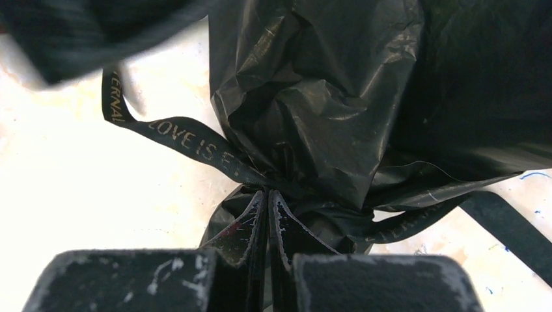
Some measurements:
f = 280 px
1. depth from camera for the surface at (54, 116)
(A) 9.3 inches
(B) 5.8 inches
(C) 2.2 inches
(D) 3.6 inches
A
2. Is the surface at (19, 131) at less than 6.4 inches from the camera?
(A) No
(B) Yes
A
3. The surface at (55, 192) is how far from the camera?
(A) 3.9 inches
(B) 14.4 inches
(C) 9.3 inches
(D) 6.1 inches
C
4. Depth ordering question: the surface at (515, 101) in front of the surface at (370, 207) relative to the camera?
(A) Yes
(B) No
A
5. How much distance separates the camera from the surface at (486, 161)?
(A) 10.7 inches
(B) 20.7 inches
(C) 40.2 inches
(D) 5.5 inches
D
6. How far off is the surface at (226, 119) from whoever took this picture?
(A) 6.0 inches
(B) 3.4 inches
(C) 10.6 inches
A
7. Compute the norm of the vector from the surface at (515, 101) to the surface at (55, 192).
(A) 12.5 inches
(B) 22.4 inches
A
